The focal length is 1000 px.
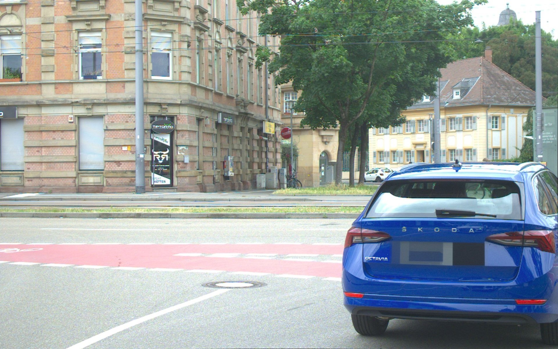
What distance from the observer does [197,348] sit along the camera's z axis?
313 inches

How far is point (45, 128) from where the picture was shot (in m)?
43.9

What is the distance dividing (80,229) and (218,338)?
14143mm

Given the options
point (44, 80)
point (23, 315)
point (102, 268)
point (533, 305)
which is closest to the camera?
point (533, 305)

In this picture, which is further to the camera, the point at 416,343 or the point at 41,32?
the point at 41,32

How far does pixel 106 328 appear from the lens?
353 inches

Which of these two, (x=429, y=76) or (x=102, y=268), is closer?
(x=102, y=268)

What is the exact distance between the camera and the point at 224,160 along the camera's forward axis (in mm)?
50751

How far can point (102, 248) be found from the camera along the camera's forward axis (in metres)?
17.4

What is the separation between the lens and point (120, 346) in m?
8.08

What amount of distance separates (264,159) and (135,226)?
36686 millimetres

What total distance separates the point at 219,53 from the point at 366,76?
24.8ft

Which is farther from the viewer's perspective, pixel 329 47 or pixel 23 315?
pixel 329 47

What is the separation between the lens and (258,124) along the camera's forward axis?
57807 millimetres

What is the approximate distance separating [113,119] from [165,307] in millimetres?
33853

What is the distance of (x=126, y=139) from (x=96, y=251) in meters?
26.4

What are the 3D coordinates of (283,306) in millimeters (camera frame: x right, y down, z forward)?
(61, 1381, 10251)

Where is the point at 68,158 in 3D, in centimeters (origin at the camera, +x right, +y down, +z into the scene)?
(-914, -54, 4358)

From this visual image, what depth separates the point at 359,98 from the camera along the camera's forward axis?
49539mm

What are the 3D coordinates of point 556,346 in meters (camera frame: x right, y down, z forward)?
(2.13, 1.33, 7.58)

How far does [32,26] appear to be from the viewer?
44043 millimetres

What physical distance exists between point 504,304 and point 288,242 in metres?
10.9

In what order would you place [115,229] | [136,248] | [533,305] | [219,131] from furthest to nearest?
[219,131]
[115,229]
[136,248]
[533,305]
